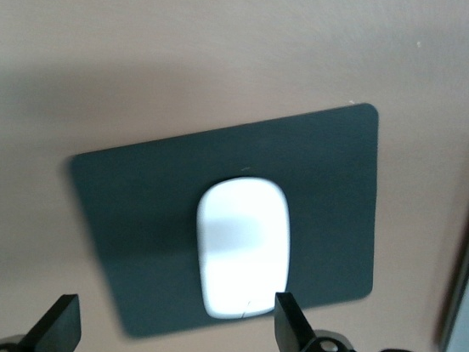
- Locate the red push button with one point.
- not in this picture
